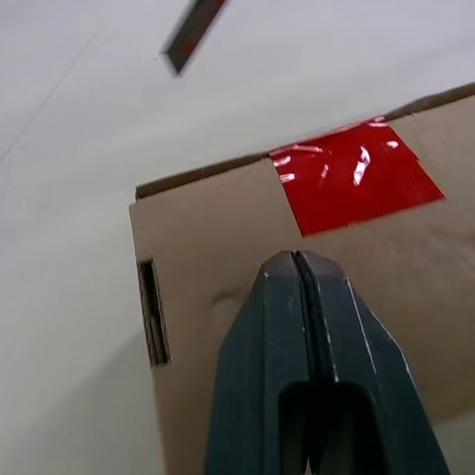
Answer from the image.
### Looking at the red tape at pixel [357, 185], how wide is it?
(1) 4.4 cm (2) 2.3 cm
(1) 4.4 cm

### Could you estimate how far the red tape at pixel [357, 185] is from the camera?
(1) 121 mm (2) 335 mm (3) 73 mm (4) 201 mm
(1) 121 mm

